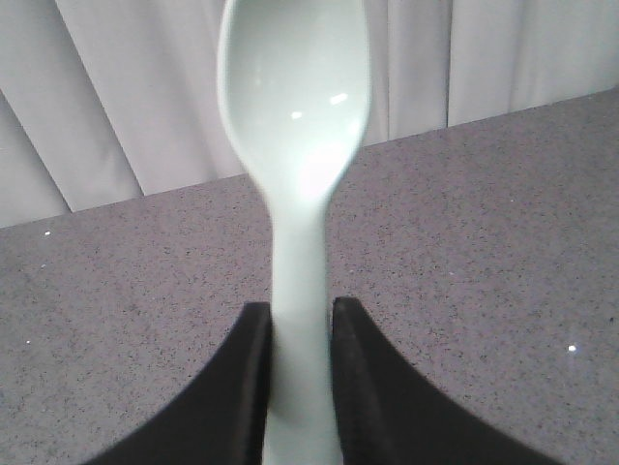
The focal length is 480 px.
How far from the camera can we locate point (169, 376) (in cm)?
49.7

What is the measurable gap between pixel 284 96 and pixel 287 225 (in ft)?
0.138

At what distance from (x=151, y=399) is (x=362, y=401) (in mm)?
461

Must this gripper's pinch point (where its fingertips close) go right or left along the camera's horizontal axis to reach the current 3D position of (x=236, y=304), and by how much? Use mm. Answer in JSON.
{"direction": "left", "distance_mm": 75}

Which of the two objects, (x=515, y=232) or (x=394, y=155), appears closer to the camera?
(x=515, y=232)

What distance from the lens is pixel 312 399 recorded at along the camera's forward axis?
0.102 metres

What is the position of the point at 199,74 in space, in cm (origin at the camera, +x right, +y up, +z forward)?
(-14.3, 19.7, 67.8)

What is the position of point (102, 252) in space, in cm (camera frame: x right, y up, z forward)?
(-28.0, -5.5, 67.4)

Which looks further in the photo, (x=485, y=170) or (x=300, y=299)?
(x=485, y=170)

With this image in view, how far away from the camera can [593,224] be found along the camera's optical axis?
55.4 cm

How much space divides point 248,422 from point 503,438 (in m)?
0.035

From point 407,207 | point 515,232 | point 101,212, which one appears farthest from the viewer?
point 101,212

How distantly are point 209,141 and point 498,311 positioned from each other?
1.572 ft

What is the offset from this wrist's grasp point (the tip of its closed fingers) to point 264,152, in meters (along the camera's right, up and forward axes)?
(-0.010, 0.047, 0.014)

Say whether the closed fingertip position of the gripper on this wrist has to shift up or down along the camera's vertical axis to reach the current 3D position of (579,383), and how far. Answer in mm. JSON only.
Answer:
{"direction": "down", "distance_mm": 118}

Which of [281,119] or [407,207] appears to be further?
[407,207]

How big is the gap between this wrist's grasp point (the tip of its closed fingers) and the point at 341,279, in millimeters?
443

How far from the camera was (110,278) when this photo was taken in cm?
63.0

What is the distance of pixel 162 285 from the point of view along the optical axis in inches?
23.74

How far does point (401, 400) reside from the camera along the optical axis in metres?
0.075

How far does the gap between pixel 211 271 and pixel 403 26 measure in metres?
0.419

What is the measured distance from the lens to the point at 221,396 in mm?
75

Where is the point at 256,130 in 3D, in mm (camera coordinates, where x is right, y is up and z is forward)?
(-12, 24, 136)

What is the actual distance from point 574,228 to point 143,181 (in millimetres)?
602

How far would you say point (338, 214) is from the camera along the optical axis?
25.53 inches

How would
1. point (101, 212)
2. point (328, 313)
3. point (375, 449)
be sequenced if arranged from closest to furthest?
point (375, 449) < point (328, 313) < point (101, 212)

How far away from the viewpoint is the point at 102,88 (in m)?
0.654
